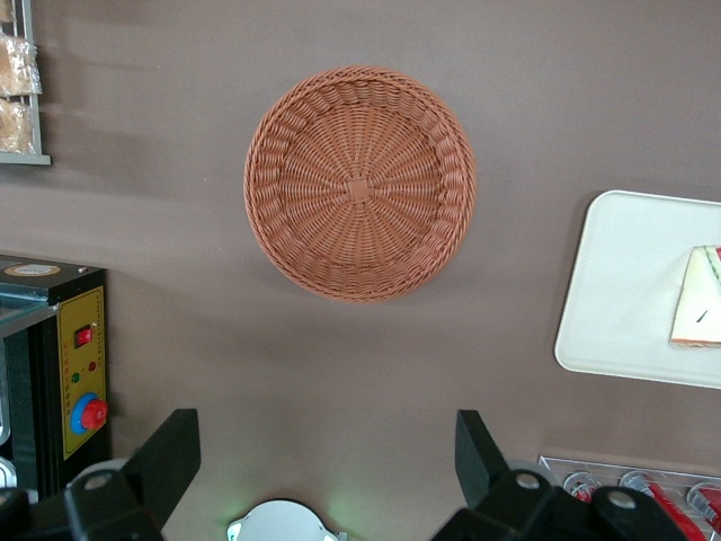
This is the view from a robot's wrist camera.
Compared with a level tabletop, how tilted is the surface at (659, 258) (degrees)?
0 degrees
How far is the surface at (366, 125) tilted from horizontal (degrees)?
1 degree
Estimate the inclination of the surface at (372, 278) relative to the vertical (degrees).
40 degrees
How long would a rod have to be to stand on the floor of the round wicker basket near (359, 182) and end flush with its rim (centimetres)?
4.4 cm
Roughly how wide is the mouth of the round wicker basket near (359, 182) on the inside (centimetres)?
27.4 cm
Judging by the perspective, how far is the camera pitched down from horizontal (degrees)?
77 degrees
